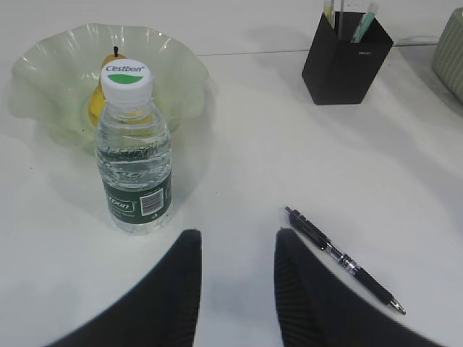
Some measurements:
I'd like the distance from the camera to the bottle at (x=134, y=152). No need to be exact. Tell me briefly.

Around 261 millimeters.

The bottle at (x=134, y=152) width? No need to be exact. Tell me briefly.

Somewhere near 54 millimeters.

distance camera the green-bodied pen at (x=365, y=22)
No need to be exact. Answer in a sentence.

I'd say 480 millimeters.

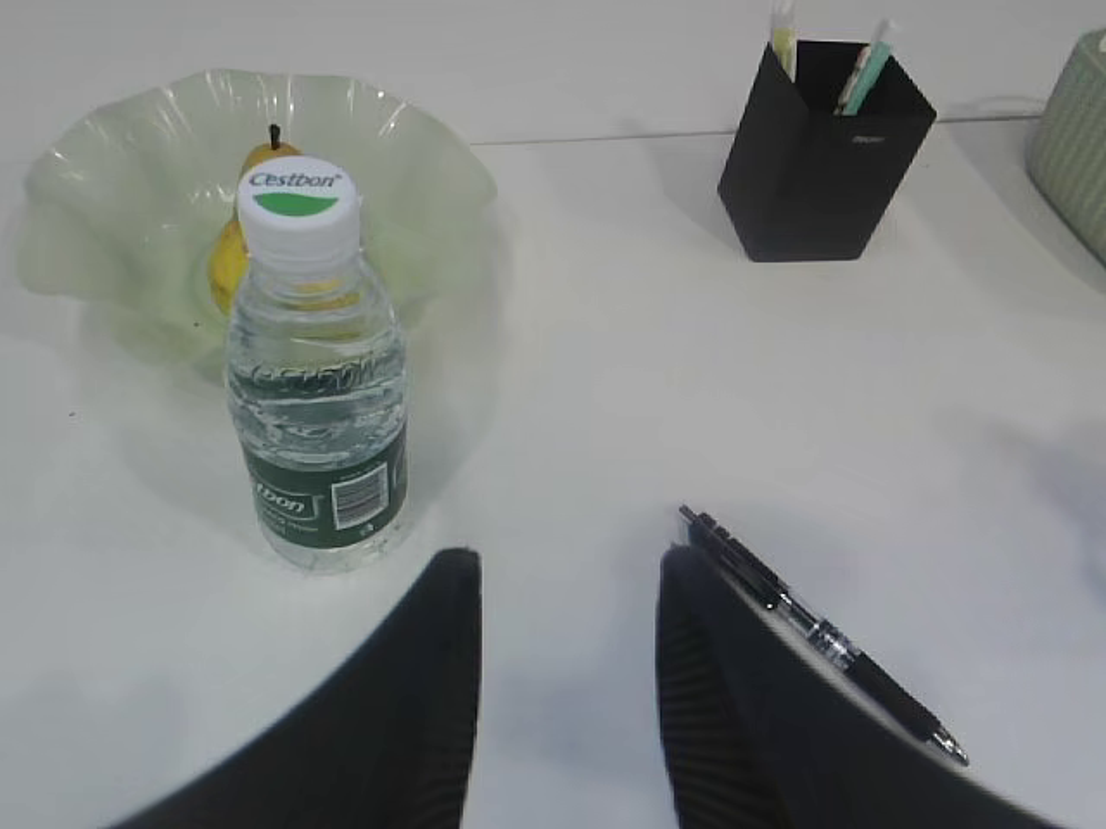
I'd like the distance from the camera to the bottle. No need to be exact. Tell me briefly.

Around 256 millimeters.

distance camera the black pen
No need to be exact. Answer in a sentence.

I'd say 369 millimeters.

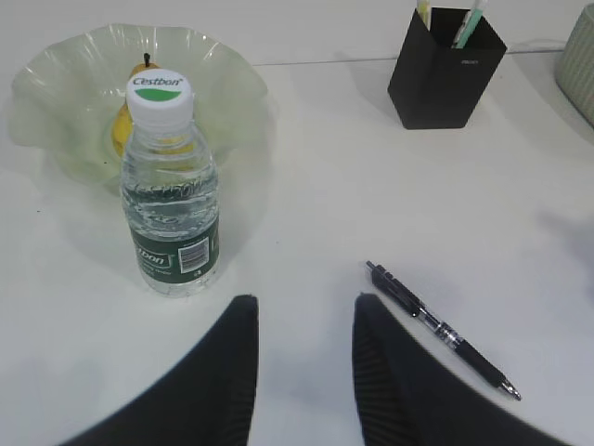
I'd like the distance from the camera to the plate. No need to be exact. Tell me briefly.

Around 432 millimeters.

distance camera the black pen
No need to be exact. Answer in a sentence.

I'd say 373 millimeters.

